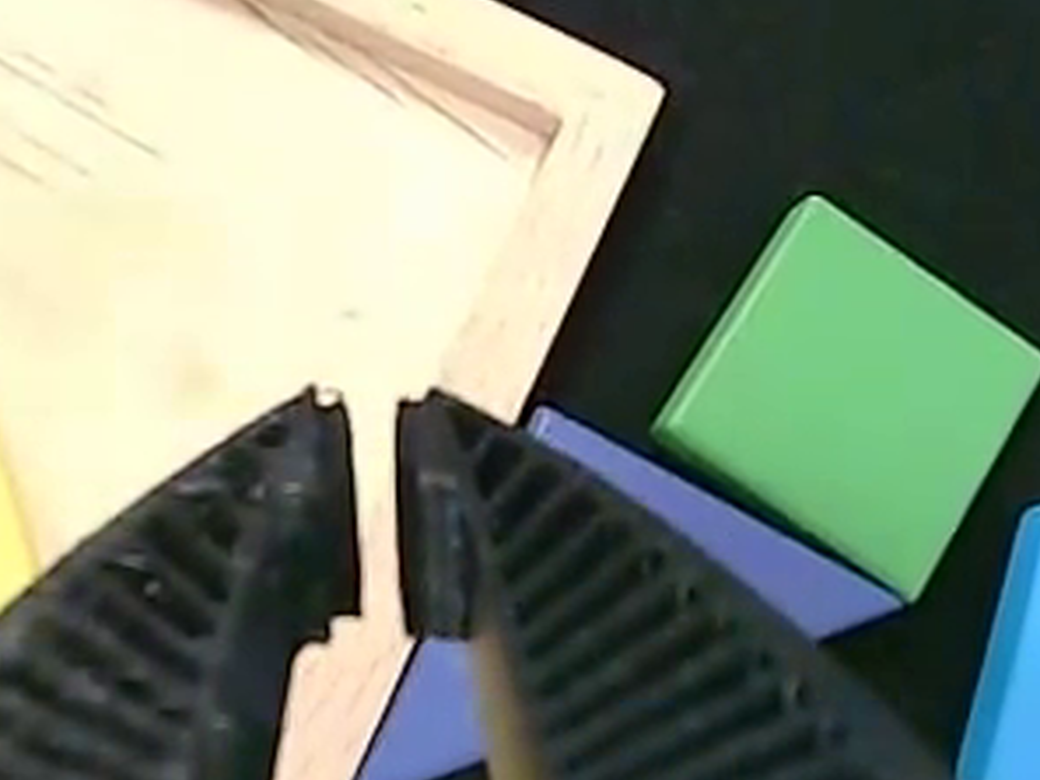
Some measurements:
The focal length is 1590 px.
Operator: Would you mind estimating how wide the green square at column 852, row 393 is in meters? Tell me briefly.
Robot: About 0.036 meters.
Operator: Tell me how far into the scene the green square at column 852, row 393 sits, measured from the camera. Answer in meters. Tell me briefly.
Robot: Roughly 0.188 meters from the viewpoint.
